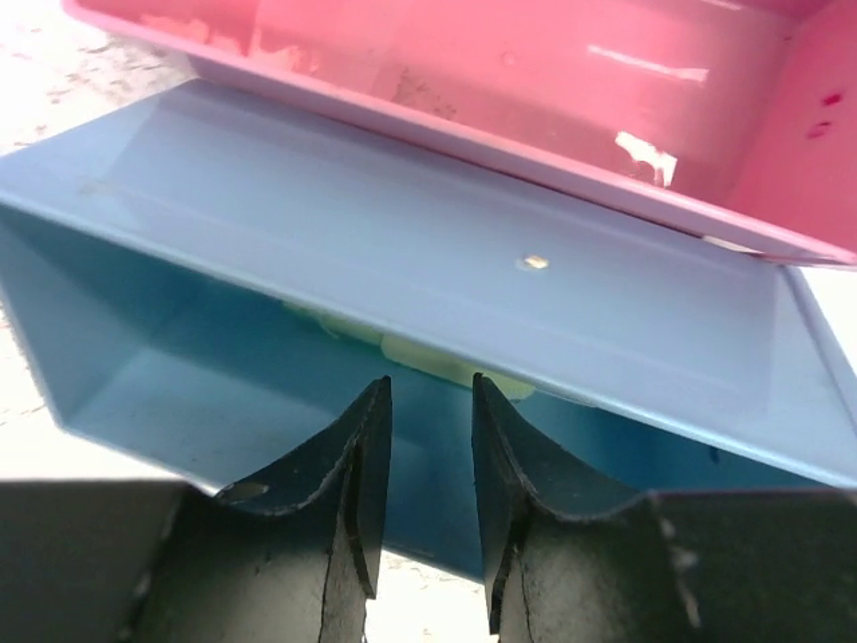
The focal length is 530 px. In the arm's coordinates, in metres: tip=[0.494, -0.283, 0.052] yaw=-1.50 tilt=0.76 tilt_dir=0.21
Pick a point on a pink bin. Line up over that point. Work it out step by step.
Pink bin: at (536, 81)
Going straight down, the gripper lands at: (444, 365)
Error right in the image ≈ 0.030 m
Error up in the image ≈ 0.092 m
Image right, in the arm's axes = (cos(yaw), sin(yaw)) = (cos(-1.50), sin(-1.50)) = (0.071, -0.997)
Image up, in the arm's axes = (-sin(yaw), cos(yaw)) = (0.997, 0.071)
Move = error right * image right + error up * image up = 0.030 * (0.071, -0.997) + 0.092 * (0.997, 0.071) = (0.094, -0.023) m
Goal = tip + move = (0.494, -0.283) + (0.094, -0.023) = (0.588, -0.306) m
Length of the move = sqrt(0.094^2 + (-0.023)^2) = 0.097 m
Lined up before the move (within 0.02 m)? 0.097 >= 0.02, so no
